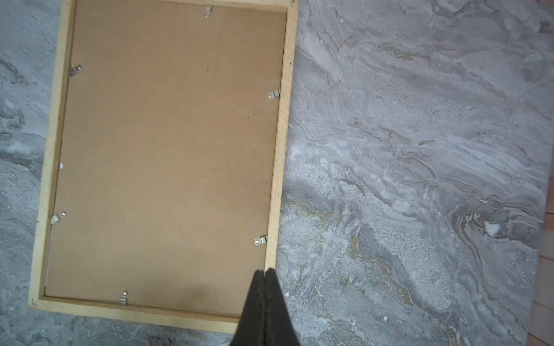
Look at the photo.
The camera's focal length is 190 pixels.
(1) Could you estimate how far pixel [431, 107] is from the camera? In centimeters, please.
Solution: 28.0 cm
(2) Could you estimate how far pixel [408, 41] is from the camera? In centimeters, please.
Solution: 28.3 cm
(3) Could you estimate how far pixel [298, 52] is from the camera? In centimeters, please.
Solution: 28.5 cm
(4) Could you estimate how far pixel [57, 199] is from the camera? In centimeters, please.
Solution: 28.7 cm
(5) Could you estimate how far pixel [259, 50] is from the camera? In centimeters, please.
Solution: 28.5 cm
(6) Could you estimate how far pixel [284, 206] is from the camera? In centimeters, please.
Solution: 28.1 cm
